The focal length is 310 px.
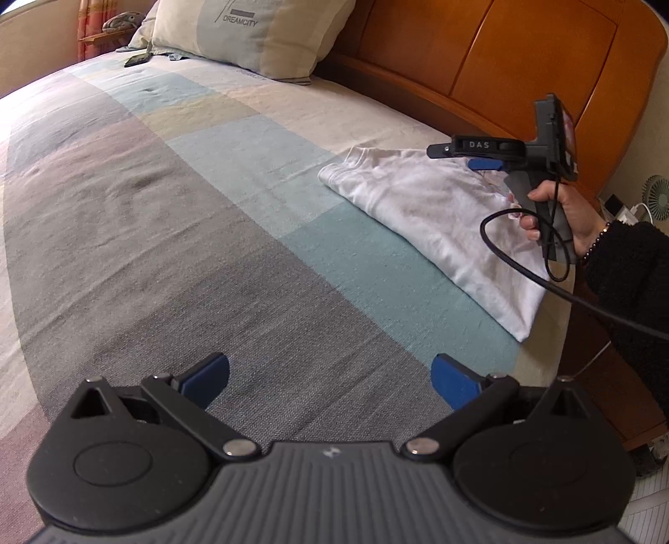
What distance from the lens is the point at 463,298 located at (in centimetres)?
27.7

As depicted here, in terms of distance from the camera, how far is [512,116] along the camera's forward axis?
0.477 m

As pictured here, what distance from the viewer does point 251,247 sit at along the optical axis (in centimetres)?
25.7

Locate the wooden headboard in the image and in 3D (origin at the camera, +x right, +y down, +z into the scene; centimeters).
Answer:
(501, 55), at (33.7, -44.8, 42.3)

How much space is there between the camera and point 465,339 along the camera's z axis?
0.248 meters

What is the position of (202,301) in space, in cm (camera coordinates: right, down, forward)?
(-9.5, 1.5, 21.5)

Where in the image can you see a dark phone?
(137, 59)

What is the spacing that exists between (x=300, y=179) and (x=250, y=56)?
471mm

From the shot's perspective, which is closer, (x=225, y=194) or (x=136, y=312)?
(x=136, y=312)

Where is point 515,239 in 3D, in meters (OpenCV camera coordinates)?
(0.229, -0.052, 0.336)

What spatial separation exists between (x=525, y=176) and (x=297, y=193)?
0.253 metres

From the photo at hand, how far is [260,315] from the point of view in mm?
222

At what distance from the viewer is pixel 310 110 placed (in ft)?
1.591

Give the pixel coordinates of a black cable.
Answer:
(543, 282)

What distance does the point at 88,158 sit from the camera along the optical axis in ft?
0.945

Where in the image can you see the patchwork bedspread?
(208, 218)

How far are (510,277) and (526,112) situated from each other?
0.411 m

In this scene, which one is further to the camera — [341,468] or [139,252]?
[139,252]

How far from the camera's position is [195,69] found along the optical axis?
0.571 m

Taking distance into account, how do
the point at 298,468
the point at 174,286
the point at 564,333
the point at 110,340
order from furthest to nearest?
the point at 564,333 → the point at 174,286 → the point at 110,340 → the point at 298,468

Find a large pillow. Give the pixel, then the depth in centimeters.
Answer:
(250,33), 50.5 centimeters

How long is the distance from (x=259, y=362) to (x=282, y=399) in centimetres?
3.0

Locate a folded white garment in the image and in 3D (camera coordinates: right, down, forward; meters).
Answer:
(439, 226), at (0.110, -0.056, 0.300)
